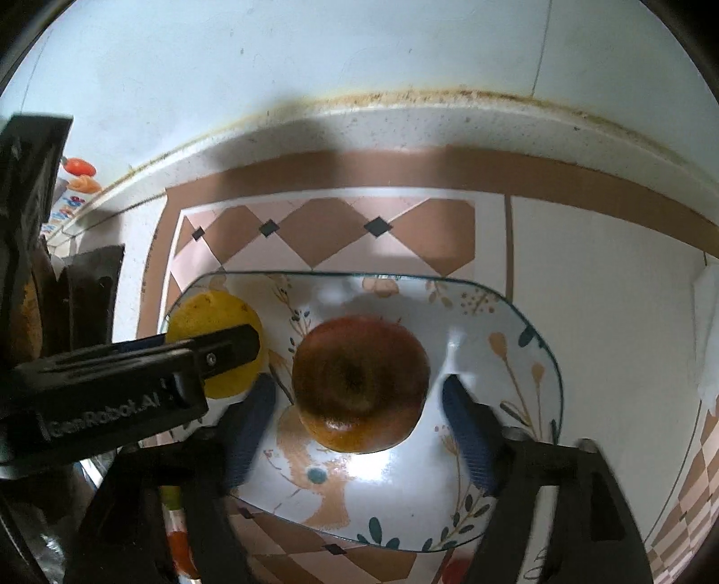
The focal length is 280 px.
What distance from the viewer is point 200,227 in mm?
215

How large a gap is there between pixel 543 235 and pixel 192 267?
26.9 centimetres

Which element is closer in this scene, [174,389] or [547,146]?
[174,389]

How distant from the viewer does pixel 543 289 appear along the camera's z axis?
13.5 cm

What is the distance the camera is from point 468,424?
8.3 centimetres

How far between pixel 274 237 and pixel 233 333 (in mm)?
93

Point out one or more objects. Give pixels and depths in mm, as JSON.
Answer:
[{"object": "shiny round red-brown apple", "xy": [360, 382], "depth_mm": 96}]

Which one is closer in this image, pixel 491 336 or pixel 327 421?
pixel 327 421

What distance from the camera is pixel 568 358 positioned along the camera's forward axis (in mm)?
126

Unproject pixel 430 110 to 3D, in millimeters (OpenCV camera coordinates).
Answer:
(42, -113, 127)

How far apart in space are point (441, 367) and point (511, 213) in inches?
4.04

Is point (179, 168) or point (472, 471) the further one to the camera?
point (179, 168)

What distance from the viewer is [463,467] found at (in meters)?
0.128

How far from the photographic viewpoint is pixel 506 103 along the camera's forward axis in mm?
110

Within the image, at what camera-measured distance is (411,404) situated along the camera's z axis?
10.0cm

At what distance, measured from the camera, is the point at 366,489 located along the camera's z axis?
142 mm

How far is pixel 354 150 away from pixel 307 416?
17.2 centimetres

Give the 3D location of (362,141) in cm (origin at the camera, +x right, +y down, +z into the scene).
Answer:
(0.3, -11.3, 16.7)
